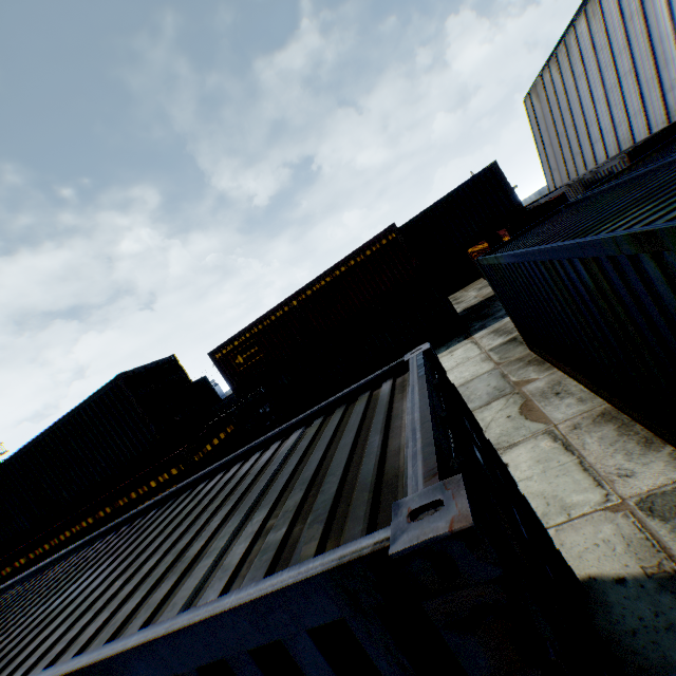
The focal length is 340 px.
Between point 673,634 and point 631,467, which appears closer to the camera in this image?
point 673,634

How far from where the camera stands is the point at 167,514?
3834mm

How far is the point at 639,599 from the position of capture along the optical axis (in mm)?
3150

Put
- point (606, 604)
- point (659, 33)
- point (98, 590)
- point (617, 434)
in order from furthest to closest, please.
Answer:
point (659, 33) → point (617, 434) → point (606, 604) → point (98, 590)

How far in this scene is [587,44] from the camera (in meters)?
21.4

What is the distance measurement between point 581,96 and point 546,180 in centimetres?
963

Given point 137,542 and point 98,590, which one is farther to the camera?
point 137,542

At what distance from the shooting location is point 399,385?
3170 mm

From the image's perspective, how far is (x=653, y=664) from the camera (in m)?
2.72

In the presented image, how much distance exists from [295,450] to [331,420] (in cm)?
44

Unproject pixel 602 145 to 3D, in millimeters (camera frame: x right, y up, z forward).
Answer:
(17992, 13108, 22984)

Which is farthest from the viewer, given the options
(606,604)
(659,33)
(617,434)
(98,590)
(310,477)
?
(659,33)

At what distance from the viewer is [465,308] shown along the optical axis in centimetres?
2039

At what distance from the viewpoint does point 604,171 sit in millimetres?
15219

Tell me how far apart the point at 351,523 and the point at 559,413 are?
6.26 meters

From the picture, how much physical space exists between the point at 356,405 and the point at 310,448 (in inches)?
24.7

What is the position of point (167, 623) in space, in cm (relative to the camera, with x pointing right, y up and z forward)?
(-74, -124, 147)

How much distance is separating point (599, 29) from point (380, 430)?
30.1 metres

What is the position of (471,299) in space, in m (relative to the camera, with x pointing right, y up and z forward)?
(8.70, 2.51, 22.02)

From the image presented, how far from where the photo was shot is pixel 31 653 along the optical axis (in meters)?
2.45

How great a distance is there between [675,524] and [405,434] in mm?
3684

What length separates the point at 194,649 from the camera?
4.56 feet

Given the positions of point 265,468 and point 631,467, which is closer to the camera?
point 265,468
